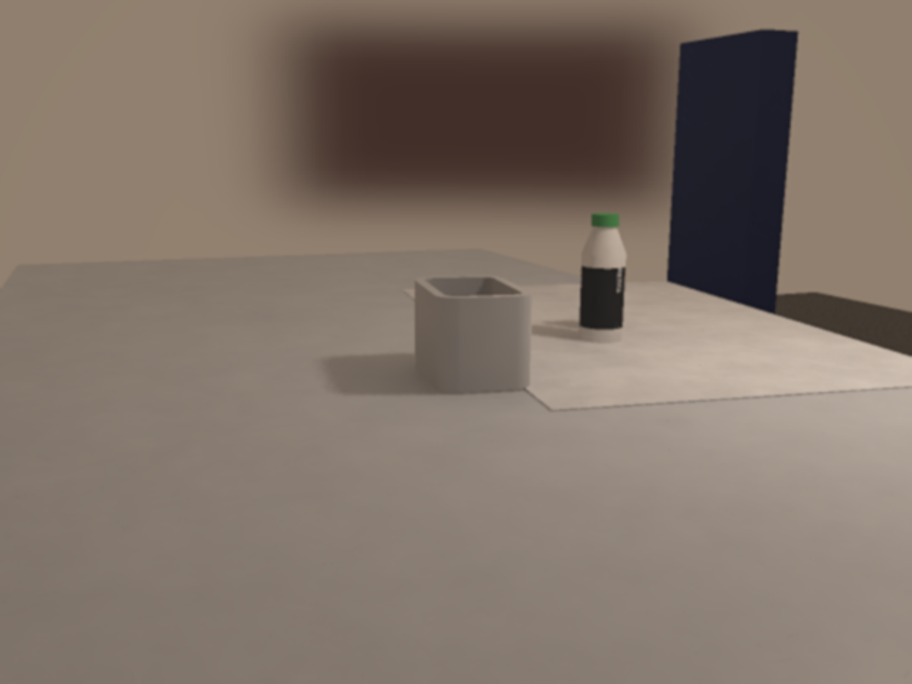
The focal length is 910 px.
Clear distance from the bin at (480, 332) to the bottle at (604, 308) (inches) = 5.3
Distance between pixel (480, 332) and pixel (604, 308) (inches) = 9.8
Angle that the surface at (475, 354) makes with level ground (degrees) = 90
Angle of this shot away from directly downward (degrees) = 78
